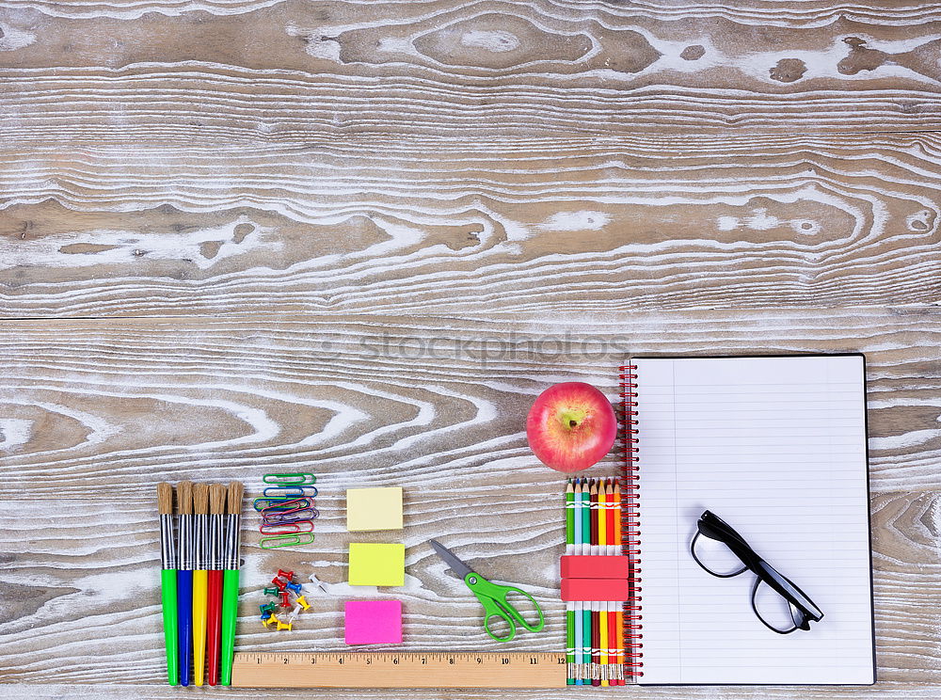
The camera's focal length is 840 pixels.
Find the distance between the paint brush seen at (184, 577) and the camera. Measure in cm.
77 cm
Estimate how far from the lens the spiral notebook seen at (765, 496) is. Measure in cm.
77 cm
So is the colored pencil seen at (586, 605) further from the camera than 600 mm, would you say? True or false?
True
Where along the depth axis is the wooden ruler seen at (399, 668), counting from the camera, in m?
0.77 m
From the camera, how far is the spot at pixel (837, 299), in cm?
79 cm
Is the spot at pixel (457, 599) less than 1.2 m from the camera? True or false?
True
